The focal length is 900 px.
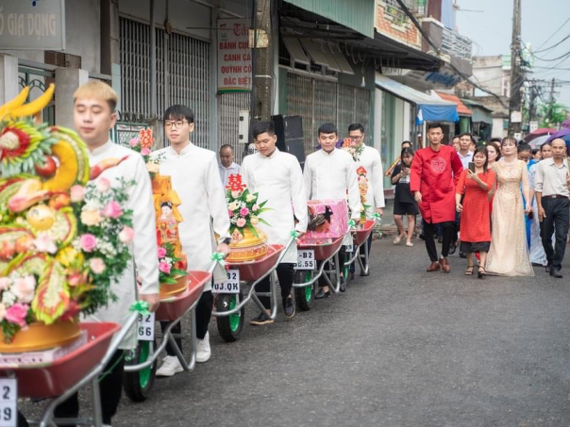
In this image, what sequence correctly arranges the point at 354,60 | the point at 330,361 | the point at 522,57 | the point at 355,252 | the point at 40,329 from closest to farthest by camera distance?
the point at 40,329 → the point at 330,361 → the point at 355,252 → the point at 354,60 → the point at 522,57

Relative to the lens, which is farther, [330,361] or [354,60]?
[354,60]

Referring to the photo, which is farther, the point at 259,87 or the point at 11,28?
the point at 259,87

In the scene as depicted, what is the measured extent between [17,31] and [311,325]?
13.3ft

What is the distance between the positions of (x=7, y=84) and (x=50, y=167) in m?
6.20

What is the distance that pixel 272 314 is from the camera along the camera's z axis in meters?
8.57

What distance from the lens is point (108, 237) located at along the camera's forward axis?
3976 mm

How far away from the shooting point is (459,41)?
35.4 meters

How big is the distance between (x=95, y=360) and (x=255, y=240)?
392cm

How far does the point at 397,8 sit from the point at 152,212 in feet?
68.2

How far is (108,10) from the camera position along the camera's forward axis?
12490mm

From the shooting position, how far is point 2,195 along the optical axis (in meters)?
3.90

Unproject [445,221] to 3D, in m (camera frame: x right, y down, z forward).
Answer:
(2.19, 0.12, 12.24)

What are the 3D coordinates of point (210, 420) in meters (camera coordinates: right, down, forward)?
(-0.45, 1.26, 5.48)

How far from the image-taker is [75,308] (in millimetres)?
3835

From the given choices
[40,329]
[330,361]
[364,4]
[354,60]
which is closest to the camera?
[40,329]

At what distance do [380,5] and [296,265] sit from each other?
48.2 ft

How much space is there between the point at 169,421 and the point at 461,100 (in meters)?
43.0

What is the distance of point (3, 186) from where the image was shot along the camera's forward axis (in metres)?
3.92

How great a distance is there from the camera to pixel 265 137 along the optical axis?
8.58 metres

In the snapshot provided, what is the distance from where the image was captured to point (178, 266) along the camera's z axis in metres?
6.00

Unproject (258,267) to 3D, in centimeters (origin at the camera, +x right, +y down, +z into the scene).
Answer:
(-23, 46, 771)

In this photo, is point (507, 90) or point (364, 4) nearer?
point (364, 4)
